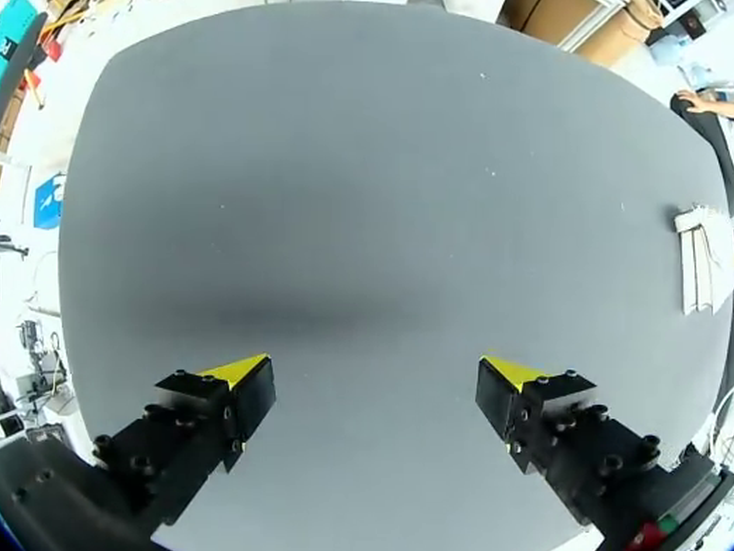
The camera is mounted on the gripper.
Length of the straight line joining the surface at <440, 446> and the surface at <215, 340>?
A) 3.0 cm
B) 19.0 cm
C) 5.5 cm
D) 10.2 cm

B) 19.0 cm

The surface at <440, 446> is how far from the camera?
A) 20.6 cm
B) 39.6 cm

A) 20.6 cm

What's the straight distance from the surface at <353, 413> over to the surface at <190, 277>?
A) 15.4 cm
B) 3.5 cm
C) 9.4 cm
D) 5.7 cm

A) 15.4 cm

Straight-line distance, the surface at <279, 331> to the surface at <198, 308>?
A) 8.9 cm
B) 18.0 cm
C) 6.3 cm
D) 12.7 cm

C) 6.3 cm

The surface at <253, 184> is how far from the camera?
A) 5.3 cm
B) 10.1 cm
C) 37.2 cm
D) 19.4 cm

D) 19.4 cm

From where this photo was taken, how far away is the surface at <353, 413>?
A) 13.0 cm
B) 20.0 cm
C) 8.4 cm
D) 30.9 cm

B) 20.0 cm

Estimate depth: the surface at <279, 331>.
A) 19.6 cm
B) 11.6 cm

A) 19.6 cm

